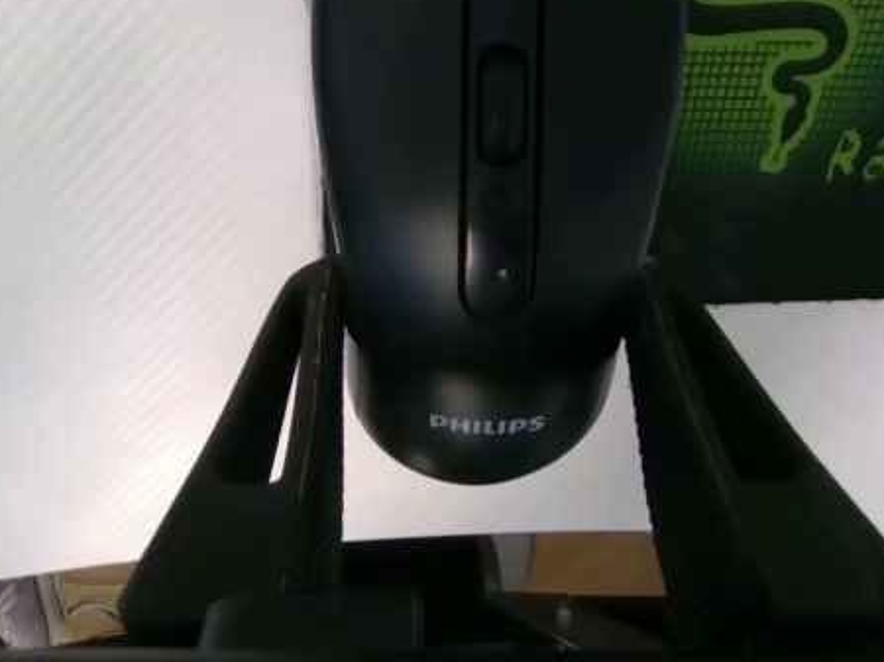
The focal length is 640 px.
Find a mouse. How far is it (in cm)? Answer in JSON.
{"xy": [496, 59], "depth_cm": 8.9}
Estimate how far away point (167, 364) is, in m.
0.230
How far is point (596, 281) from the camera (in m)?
0.104
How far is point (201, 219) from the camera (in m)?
0.207
